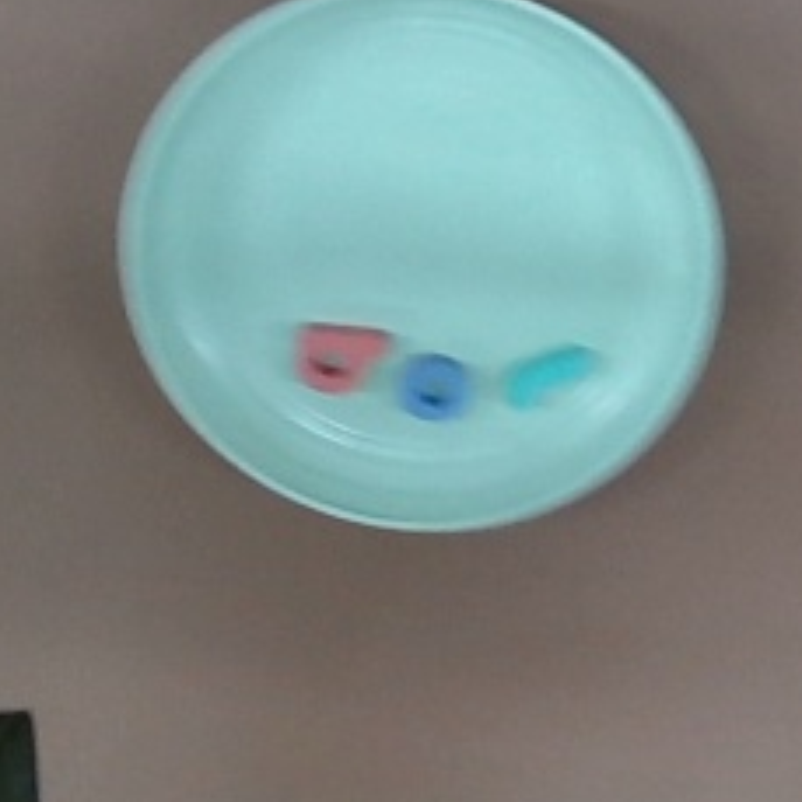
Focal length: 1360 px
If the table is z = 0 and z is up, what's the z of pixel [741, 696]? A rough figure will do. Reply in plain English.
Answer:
Its height is 0 centimeters.
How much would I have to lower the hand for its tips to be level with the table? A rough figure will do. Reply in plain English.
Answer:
The tips are 31 centimeters up.
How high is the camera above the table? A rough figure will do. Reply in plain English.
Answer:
The camera is at 45 centimeters.
